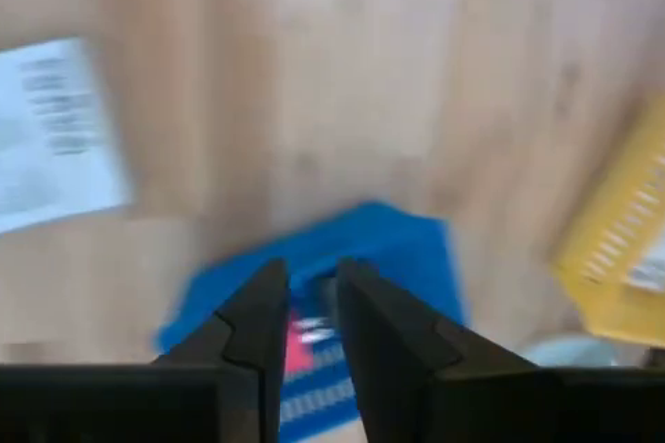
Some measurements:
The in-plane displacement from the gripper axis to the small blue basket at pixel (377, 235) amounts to 4.2 centimeters right and 4.0 centimeters down.
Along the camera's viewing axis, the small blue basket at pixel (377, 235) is 22.2 centimeters out.
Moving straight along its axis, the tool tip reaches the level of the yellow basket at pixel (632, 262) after 13.3 centimeters.
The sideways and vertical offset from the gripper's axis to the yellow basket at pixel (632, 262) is 20.0 centimeters right and 7.1 centimeters down.
